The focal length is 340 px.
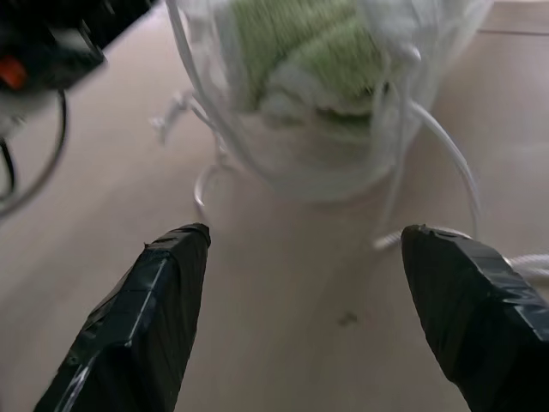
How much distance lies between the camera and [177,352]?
0.068m

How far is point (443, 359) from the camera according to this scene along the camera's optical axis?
0.242 feet

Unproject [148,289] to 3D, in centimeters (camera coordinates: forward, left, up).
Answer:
(6.2, 2.2, -1.5)

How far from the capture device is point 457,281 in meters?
0.070

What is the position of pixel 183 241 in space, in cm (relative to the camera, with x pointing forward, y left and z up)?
(8.0, 2.1, -0.8)

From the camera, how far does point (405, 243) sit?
0.100m

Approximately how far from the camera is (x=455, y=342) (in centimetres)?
6.9

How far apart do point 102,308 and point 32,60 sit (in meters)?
0.129

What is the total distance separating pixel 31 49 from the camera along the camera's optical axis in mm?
135

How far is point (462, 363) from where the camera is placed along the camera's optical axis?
2.63 inches

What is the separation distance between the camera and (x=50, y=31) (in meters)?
0.135

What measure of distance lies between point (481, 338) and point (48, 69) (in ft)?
0.574

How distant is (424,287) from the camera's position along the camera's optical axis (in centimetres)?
8.5

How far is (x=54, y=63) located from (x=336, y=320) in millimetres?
162

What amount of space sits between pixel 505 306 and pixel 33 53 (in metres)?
0.177

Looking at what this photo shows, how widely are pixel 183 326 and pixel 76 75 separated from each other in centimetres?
13.3

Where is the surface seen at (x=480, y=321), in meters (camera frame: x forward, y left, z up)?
(0.062, -0.039, -0.021)
